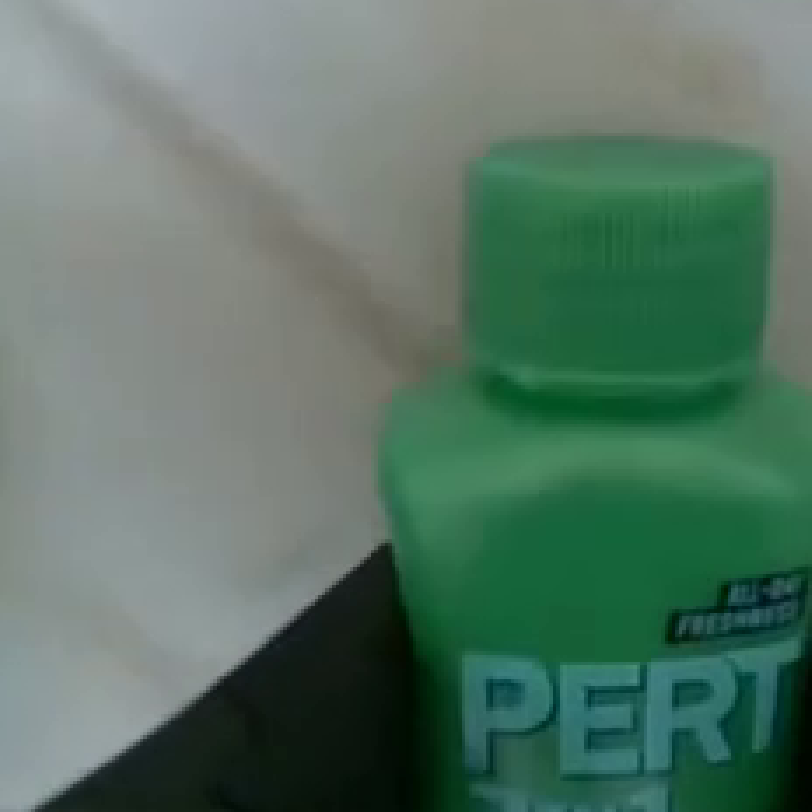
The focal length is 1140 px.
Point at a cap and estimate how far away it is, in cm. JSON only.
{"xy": [617, 222], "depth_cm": 7.9}
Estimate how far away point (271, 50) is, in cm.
9.1
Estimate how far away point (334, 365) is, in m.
0.101
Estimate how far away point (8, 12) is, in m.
0.091
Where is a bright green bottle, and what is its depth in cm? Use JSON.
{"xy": [610, 467], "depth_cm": 7.9}
